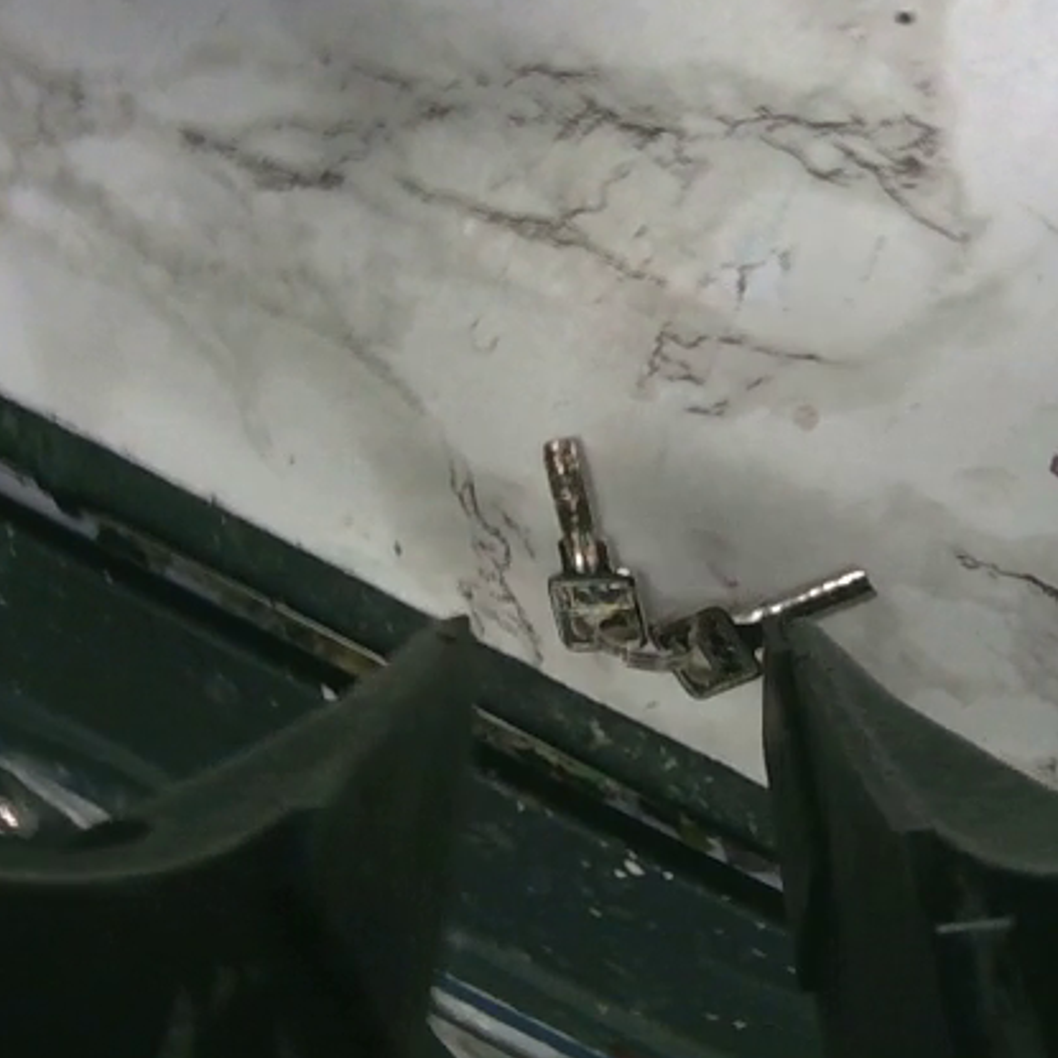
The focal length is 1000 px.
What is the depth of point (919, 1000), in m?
0.06
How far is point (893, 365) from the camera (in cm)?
16.0
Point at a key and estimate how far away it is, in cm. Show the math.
Pixel: (595, 595)
Endpoints: (557, 439), (607, 652)
Size in the image = sqrt((607 - 557)^2 + (652 - 439)^2) = 219 px
Physical size: about 4.2 cm
Distance from the camera = focal length * physical size / size in the image = 1000 * 4.2 / 219 = 19.2 cm
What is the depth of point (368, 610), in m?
0.20
